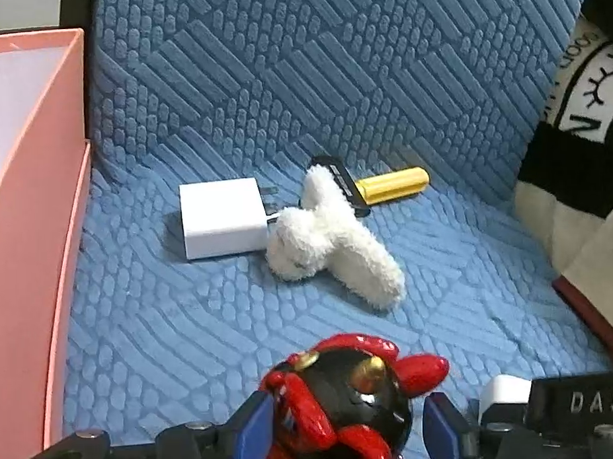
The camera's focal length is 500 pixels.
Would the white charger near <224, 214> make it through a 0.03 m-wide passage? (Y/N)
N.
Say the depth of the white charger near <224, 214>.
The depth is 0.295 m.
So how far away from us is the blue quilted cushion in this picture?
Around 0.316 m.
